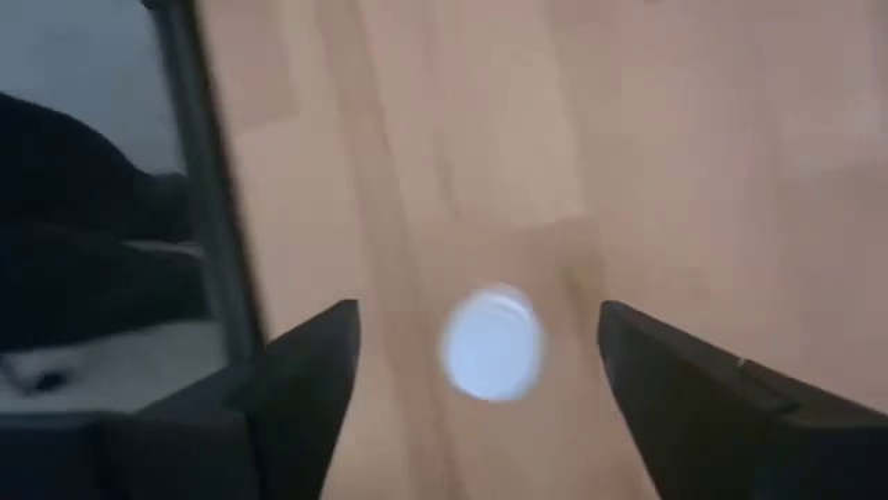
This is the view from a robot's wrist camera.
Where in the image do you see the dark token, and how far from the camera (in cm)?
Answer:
There isn't a dark token in this view.
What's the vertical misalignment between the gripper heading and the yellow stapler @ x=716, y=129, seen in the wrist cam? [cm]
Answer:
There isn't a yellow stapler in this view.
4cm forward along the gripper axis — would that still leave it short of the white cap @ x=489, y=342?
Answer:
yes
